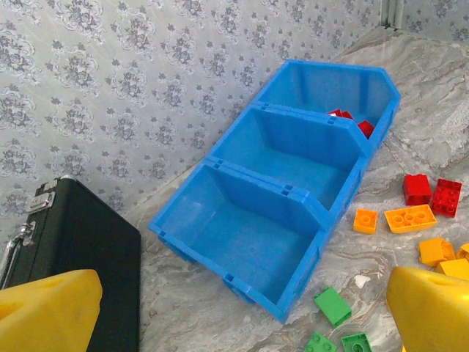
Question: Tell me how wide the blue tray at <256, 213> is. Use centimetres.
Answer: 25.1 centimetres

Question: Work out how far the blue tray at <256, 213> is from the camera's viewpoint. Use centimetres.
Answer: 53.7 centimetres

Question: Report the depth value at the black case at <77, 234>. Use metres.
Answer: 0.403 metres

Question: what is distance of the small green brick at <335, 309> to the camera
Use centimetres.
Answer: 37.9 centimetres

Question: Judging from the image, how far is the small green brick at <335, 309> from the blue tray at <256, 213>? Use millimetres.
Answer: 214 millimetres

